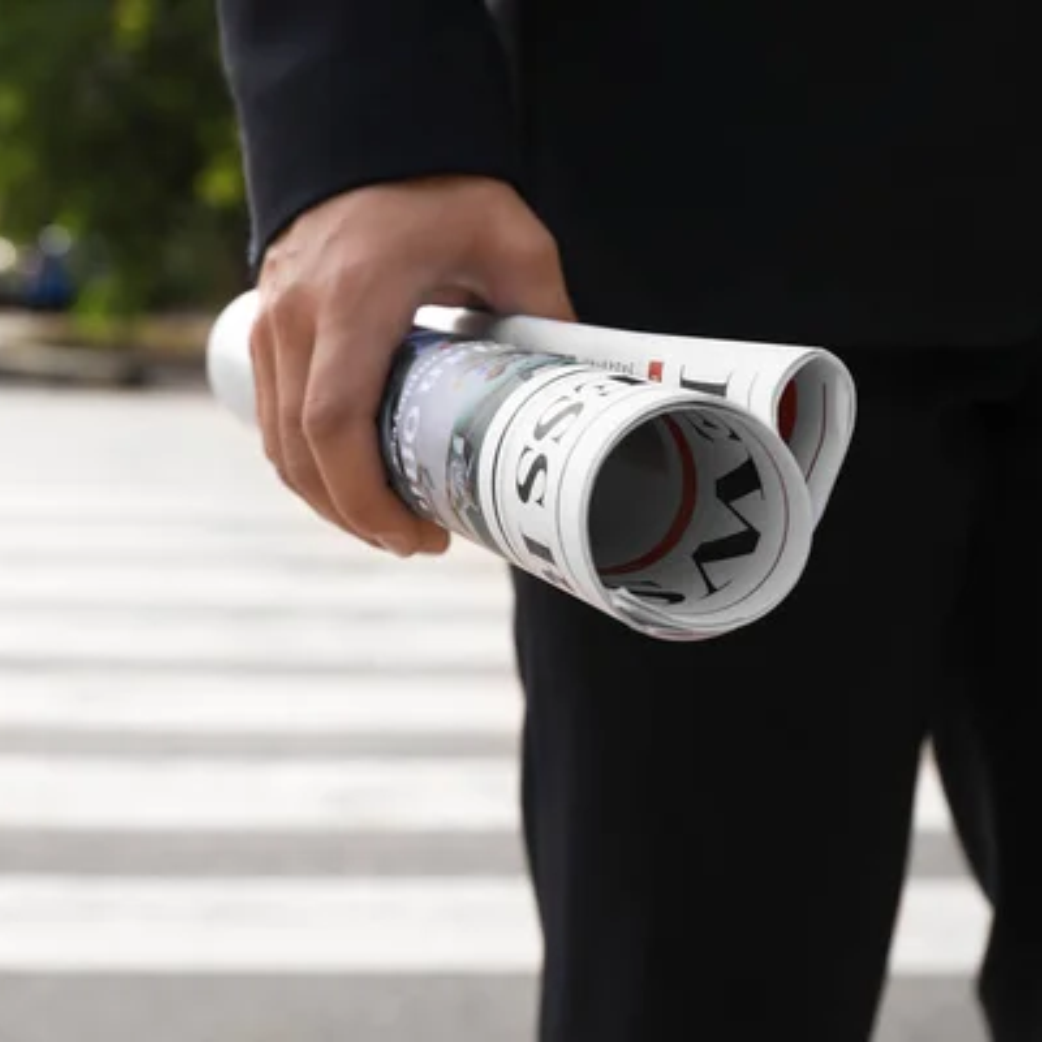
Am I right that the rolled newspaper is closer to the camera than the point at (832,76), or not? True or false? True.
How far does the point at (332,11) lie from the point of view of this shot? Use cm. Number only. 106.1
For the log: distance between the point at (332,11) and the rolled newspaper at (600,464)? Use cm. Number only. 26.1
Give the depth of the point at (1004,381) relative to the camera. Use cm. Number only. 111.2
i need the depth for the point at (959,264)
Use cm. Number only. 108.8
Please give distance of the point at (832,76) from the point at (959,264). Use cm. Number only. 7.9
